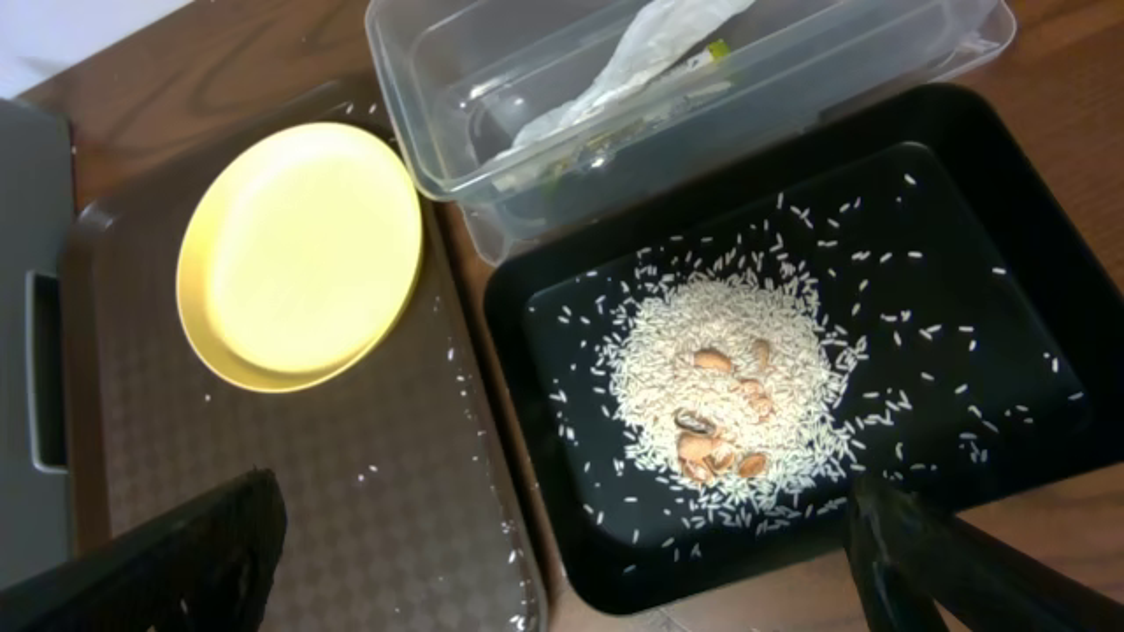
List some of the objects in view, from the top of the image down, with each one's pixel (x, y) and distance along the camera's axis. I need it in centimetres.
1. clear plastic container: [459, 79], 35.6 cm
2. black baking tray: [926, 230], 29.8 cm
3. yellow bowl: [304, 251], 38.8 cm
4. white rice pile: [689, 344], 31.4 cm
5. brown bean: [761, 350], 30.4 cm
6. brown bean: [708, 359], 31.0 cm
7. brown bean: [752, 466], 29.2 cm
8. brown serving tray: [392, 473], 34.0 cm

